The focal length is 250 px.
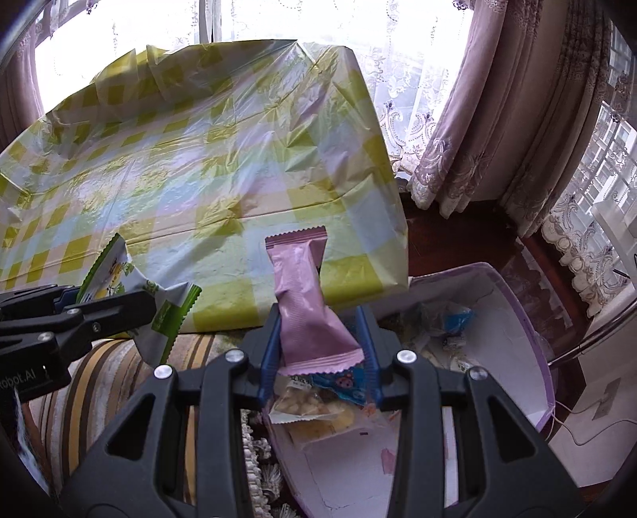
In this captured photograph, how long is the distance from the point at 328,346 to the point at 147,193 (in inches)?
12.73

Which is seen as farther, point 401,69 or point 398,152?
point 398,152

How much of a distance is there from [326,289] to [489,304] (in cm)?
25.5

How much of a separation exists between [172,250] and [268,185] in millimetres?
138

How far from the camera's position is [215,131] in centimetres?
38.0

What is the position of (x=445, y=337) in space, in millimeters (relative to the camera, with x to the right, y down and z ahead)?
(179, 129, 307)

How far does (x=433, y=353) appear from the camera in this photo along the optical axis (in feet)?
0.940

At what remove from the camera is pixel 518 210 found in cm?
112.4

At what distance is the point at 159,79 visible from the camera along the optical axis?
409mm

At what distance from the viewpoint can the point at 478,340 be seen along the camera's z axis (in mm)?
305

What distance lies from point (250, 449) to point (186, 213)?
0.819 feet

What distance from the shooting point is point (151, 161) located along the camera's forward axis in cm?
32.3

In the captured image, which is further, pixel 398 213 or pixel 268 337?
pixel 398 213

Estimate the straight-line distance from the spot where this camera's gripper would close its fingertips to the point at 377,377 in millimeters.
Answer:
60

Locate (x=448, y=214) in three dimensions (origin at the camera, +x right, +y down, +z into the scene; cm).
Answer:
(62.6, -17.0, 108.8)

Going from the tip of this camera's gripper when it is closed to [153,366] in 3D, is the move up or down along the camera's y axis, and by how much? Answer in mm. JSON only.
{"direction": "down", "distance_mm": 28}

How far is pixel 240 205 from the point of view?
264 millimetres

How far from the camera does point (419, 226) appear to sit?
48.02 inches

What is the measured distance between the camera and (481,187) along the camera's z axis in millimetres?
1149

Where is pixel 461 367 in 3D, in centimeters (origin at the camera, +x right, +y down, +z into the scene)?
(19.7, 16.7, 27.4)

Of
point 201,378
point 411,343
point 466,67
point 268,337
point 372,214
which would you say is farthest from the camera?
point 466,67

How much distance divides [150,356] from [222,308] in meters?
0.091

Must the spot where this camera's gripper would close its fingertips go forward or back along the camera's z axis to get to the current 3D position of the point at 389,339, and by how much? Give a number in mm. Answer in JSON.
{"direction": "back", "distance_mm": 40}

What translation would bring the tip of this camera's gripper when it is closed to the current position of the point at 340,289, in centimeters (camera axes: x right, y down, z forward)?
(1.5, -0.1, 8.4)

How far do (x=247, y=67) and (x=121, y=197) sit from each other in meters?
0.432

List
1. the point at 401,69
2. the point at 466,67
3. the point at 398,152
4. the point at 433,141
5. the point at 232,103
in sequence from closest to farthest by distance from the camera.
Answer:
1. the point at 232,103
2. the point at 466,67
3. the point at 401,69
4. the point at 433,141
5. the point at 398,152

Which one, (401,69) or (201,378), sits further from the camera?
(401,69)
